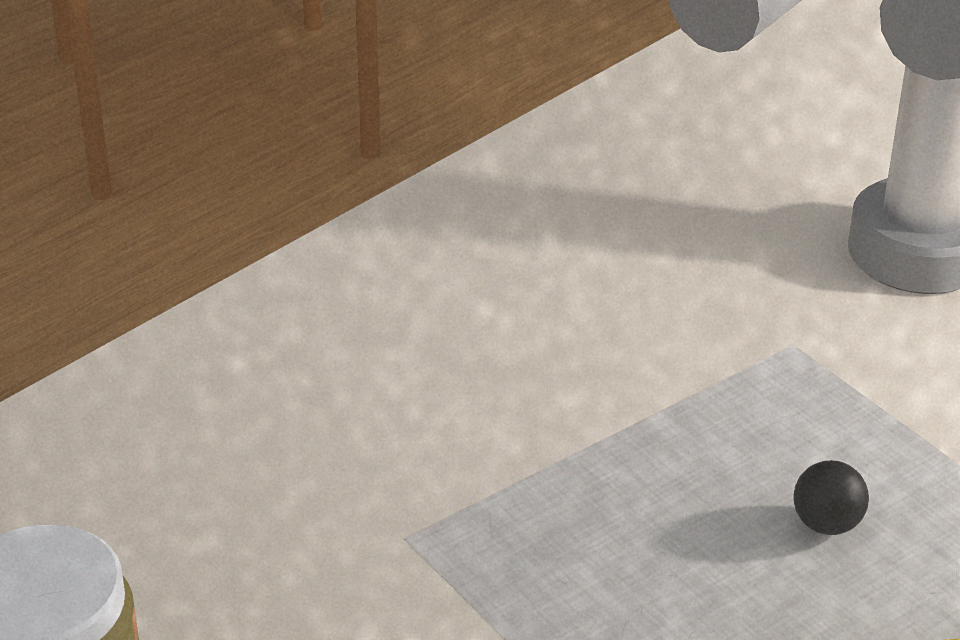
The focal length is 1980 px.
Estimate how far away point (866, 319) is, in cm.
121.6
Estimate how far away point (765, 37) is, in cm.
149.3
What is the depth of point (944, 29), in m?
1.131
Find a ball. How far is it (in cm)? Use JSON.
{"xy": [831, 497], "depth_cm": 103.9}
